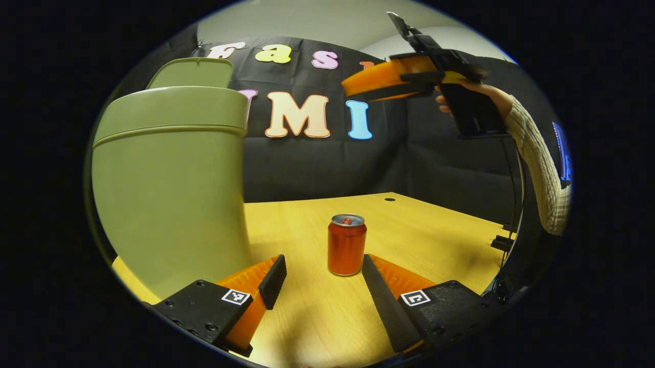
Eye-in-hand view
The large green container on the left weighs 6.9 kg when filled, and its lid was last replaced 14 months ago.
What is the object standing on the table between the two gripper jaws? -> It is a drinks can.
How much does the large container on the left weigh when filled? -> It weighs 6.9 kg when filled.
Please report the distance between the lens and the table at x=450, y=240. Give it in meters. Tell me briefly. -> Its depth is about 0.308m.
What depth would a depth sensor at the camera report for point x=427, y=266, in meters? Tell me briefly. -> Around 0.231m.
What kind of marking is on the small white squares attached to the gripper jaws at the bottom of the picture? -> They carry black-and-white square marker patterns.
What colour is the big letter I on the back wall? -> The letter I is blue.
